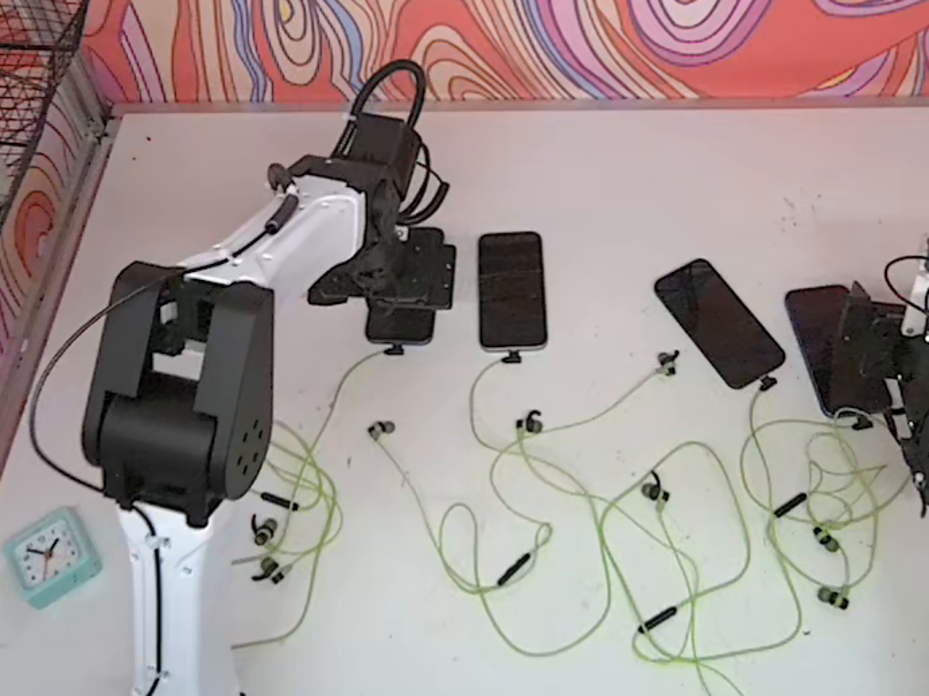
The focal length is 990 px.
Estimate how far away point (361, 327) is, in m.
1.025
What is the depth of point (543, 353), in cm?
100.5
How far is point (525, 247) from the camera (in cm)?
108.3
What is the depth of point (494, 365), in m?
1.003
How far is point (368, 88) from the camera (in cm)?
87.2
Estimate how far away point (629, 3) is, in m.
1.164
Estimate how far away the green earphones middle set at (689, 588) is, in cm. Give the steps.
True size ~ 12.1 cm
Edges: (624, 607), (754, 570)
Size in the image = sqrt((754 - 624)**2 + (607 - 570)**2) = 135 px
Depth = focal length * true size / size in the image = 990 * 12.1 / 135 = 88.7 cm
